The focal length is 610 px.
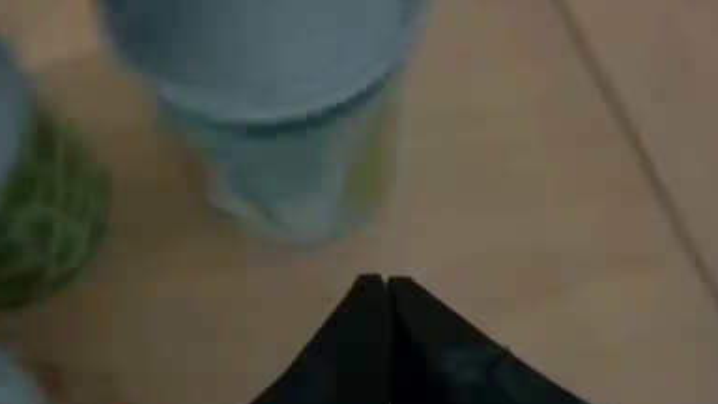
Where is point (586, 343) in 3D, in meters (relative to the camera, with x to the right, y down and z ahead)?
(0.068, 0.043, 0.184)

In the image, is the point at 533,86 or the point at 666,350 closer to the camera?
the point at 666,350

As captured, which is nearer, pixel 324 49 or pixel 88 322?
pixel 324 49

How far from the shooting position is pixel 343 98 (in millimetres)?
111

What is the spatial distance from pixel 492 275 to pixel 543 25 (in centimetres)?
9.6

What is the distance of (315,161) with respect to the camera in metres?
0.130

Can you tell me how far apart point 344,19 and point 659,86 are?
0.610 ft

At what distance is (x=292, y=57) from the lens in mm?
119

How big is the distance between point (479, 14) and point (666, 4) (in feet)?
0.353

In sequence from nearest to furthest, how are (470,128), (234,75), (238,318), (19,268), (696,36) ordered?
(234,75) < (19,268) < (238,318) < (470,128) < (696,36)

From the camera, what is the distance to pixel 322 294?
18.4 centimetres

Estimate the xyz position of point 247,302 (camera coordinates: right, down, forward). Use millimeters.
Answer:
(-34, 30, 182)

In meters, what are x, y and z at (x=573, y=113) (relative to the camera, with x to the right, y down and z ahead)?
(0.073, -0.030, 0.210)

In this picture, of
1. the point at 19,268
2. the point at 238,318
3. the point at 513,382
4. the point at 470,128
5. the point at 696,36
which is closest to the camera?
the point at 513,382

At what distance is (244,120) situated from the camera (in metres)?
0.110

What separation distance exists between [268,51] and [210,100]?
0.017 meters

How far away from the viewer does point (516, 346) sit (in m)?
0.182

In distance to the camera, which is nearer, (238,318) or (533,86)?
(238,318)

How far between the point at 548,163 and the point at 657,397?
0.078 meters

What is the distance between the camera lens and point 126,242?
0.186 metres

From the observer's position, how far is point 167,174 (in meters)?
0.194

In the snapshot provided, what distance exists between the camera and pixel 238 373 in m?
0.175

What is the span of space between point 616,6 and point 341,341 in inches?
9.77
